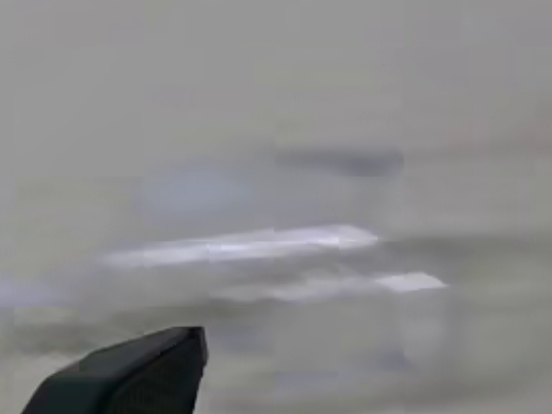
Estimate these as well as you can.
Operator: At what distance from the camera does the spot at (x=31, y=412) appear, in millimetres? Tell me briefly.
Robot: The spot at (x=31, y=412) lies at roughly 74 mm from the camera.
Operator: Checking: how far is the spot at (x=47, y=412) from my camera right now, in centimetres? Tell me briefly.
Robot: Measured from the camera, the spot at (x=47, y=412) is 7.4 cm away.
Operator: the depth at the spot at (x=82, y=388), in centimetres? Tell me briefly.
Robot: Looking through the camera, the spot at (x=82, y=388) is about 7.6 cm away.
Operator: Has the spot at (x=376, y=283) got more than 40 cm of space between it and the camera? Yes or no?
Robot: no
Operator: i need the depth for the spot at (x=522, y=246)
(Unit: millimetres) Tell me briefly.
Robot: The range from the camera to the spot at (x=522, y=246) is 242 mm.
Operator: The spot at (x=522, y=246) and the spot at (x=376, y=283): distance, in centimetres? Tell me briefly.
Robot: A string stretched from the spot at (x=522, y=246) to the spot at (x=376, y=283) would measure 4.7 cm.
